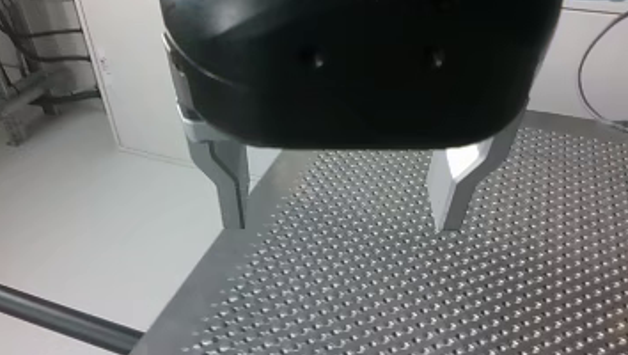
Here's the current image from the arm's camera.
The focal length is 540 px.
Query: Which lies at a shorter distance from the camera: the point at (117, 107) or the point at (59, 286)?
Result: The point at (59, 286).
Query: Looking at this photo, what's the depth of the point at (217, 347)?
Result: 0.54 m.
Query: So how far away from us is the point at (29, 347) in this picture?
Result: 1.39 m.
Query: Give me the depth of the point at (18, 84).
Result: 2.07 m.
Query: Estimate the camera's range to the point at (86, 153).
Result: 2.05 m.
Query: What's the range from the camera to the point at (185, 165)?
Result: 1.98 m.
